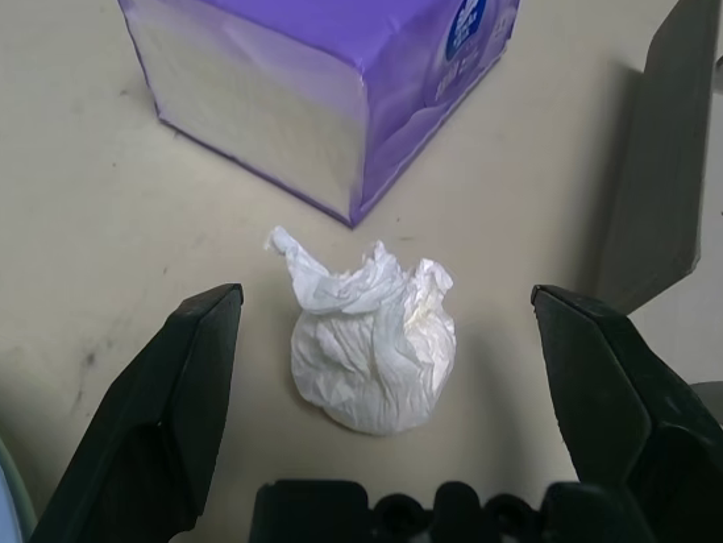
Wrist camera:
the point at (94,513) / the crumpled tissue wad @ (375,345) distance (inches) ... 2.7
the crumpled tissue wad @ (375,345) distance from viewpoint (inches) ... 4.7
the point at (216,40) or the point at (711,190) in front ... point at (216,40)
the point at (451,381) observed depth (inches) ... 5.9
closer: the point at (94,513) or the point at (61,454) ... point at (94,513)
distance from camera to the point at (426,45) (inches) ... 5.9
